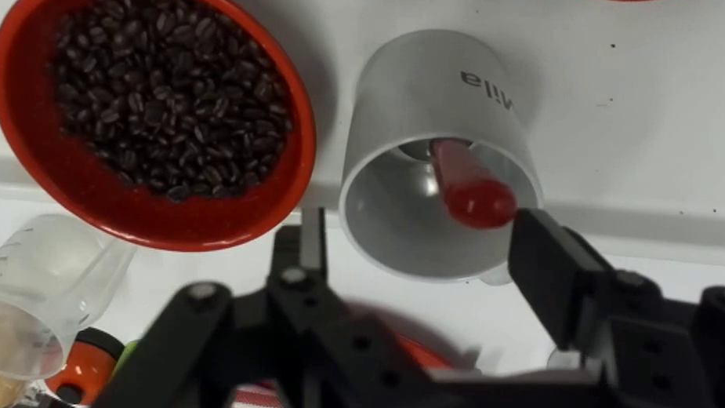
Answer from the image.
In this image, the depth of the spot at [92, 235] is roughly 38.4 centimeters.
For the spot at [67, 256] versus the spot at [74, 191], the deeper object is the spot at [67, 256].
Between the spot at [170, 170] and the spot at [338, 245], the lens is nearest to the spot at [170, 170].
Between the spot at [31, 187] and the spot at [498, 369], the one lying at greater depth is the spot at [498, 369].
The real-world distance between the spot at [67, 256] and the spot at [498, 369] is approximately 32.5 centimeters.
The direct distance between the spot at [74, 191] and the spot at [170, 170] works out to 5.4 centimeters.
